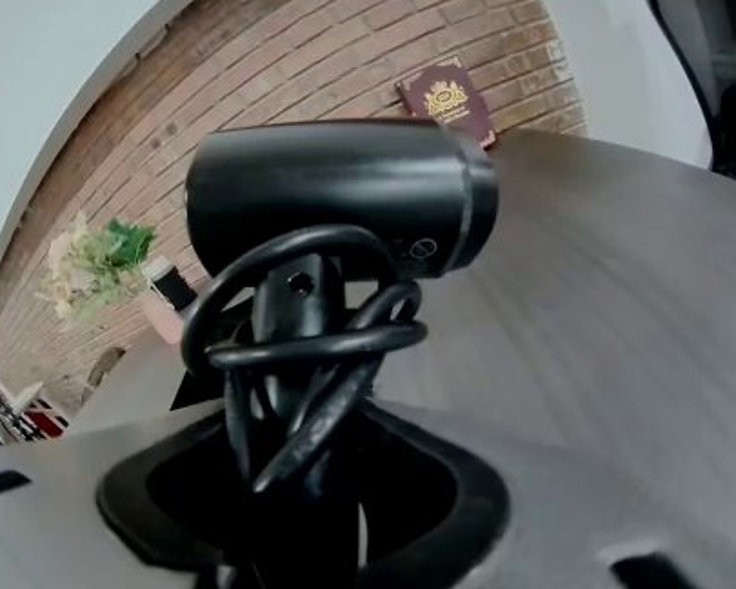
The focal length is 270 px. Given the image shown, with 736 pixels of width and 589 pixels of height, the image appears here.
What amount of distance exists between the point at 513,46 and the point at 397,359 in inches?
31.83

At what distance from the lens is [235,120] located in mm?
571

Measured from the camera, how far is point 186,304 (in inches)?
26.16

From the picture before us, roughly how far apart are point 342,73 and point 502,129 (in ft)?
1.440

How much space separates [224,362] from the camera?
0.074 metres

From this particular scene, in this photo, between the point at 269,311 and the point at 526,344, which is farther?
the point at 526,344

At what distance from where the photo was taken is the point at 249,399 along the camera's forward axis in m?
0.080

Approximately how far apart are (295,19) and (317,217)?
73.5 centimetres

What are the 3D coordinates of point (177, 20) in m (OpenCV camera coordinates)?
(-0.455, -0.716, 0.386)

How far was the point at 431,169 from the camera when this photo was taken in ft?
0.304

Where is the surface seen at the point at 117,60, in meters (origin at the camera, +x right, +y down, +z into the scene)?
(-0.600, -0.589, 0.349)

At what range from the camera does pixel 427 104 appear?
549 mm

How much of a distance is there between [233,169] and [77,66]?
0.873 meters

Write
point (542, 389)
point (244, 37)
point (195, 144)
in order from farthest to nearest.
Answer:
point (195, 144) → point (244, 37) → point (542, 389)

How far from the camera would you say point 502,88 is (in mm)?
582

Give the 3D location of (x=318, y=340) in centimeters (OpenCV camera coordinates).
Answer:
(-1.4, 1.4, 7.8)

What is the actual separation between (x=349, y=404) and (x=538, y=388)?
6.41 inches

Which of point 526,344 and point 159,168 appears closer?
point 526,344

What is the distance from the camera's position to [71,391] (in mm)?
1296

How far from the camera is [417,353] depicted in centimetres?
25.4

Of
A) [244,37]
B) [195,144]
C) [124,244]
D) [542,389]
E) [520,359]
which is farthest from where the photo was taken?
[195,144]

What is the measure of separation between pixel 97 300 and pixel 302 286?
21.13 inches

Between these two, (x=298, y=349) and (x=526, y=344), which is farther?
(x=526, y=344)
